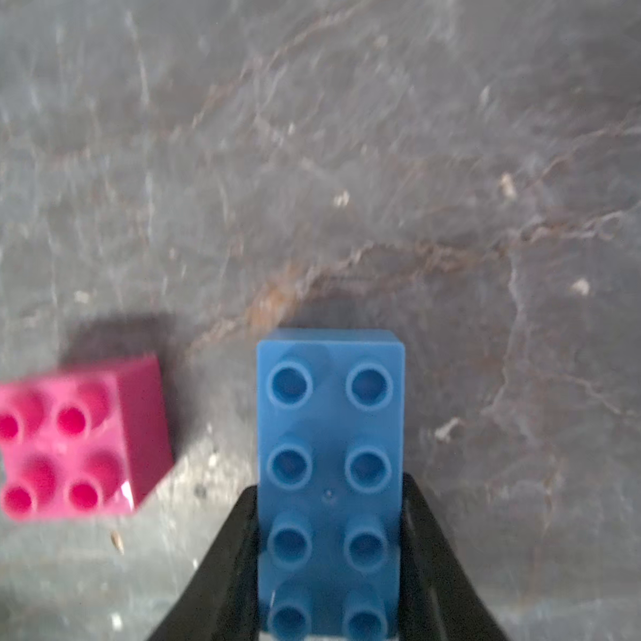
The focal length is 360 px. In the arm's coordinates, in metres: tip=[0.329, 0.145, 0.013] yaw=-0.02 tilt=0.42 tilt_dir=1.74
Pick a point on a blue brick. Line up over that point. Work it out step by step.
Blue brick: at (331, 421)
Going straight down, the gripper lands at: (323, 514)
Gap right in the picture ≈ 0.003 m
Gap up in the picture ≈ 0.029 m
Picture right, in the arm's axes = (cos(yaw), sin(yaw)) = (cos(-0.02), sin(-0.02)) = (1.000, -0.020)
Picture up, in the arm's axes = (-sin(yaw), cos(yaw)) = (0.020, 1.000)
Move = gap right × picture right + gap up × picture up = 0.003 × (1.000, -0.020) + 0.029 × (0.020, 1.000) = (0.004, 0.029) m
Target = tip + move = (0.329, 0.145) + (0.004, 0.029) = (0.333, 0.174) m
Length of the move = √(0.004² + 0.029²) = 0.029 m
Lined up before the move (within 0.02 m)? 0.029 ≥ 0.02, so no
